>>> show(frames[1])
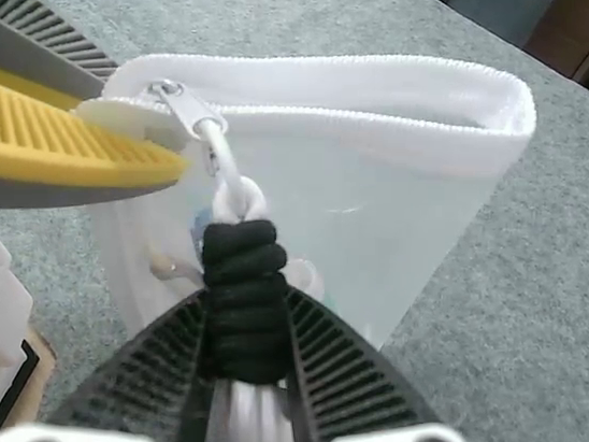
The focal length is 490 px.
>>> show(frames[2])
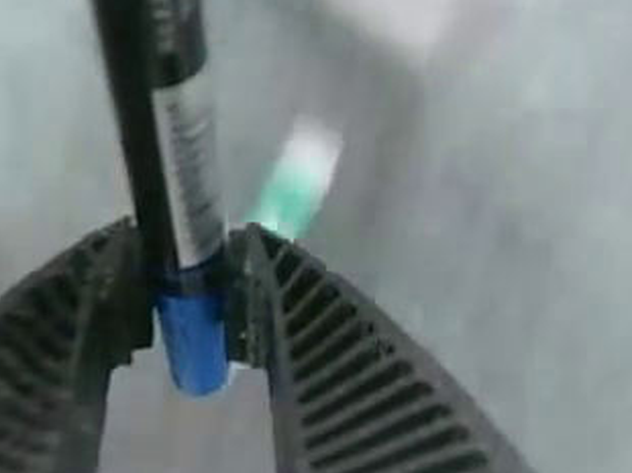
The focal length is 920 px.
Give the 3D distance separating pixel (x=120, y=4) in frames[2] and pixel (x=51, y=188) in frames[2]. Approximately 227 millimetres
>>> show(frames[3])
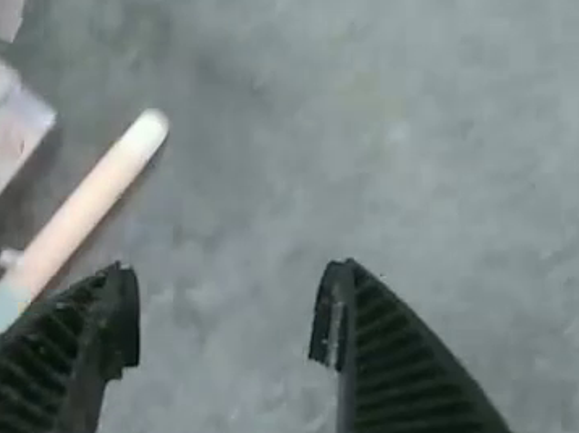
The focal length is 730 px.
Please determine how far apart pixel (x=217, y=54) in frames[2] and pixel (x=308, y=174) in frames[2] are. Approximately 56 millimetres
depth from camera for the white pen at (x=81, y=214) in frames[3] Approximately 227 millimetres
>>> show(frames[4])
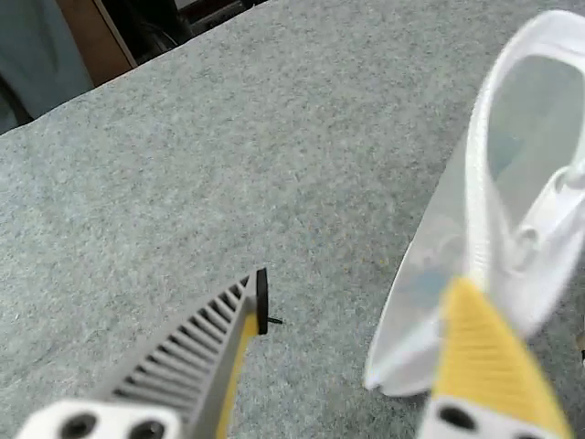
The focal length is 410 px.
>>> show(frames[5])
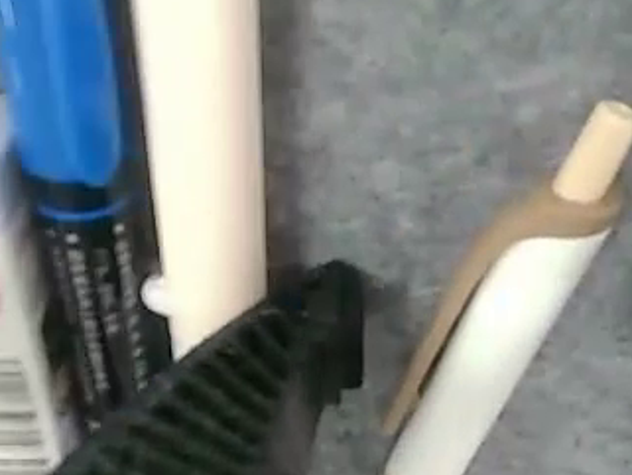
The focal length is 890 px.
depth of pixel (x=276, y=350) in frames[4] Approximately 313 millimetres
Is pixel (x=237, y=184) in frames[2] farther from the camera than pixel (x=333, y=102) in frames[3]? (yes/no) Yes
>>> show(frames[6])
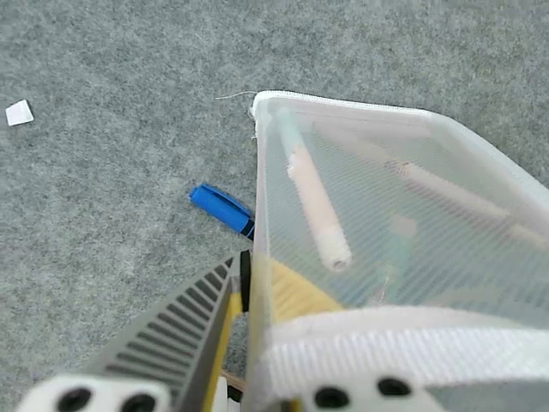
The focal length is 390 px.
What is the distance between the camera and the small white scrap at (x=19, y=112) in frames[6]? Approximately 226 millimetres
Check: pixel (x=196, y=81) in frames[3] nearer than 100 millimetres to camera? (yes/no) No
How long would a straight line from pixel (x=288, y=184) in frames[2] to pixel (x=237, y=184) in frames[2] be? Approximately 18 millimetres
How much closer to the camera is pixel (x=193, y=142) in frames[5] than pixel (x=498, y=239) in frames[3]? 176 millimetres
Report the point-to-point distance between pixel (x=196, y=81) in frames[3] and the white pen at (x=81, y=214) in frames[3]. Approximately 59 millimetres
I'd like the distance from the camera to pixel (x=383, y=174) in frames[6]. Approximately 188 millimetres
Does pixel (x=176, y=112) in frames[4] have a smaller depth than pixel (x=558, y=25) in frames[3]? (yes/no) No
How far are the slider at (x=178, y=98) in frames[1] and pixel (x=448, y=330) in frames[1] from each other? Approximately 256 millimetres
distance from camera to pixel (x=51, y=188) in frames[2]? Approximately 311 millimetres
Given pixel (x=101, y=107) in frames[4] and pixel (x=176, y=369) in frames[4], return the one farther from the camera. Pixel (x=101, y=107) in frames[4]
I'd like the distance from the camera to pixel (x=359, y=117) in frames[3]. Approximately 257 millimetres
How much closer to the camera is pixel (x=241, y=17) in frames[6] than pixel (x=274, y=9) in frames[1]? 257 millimetres
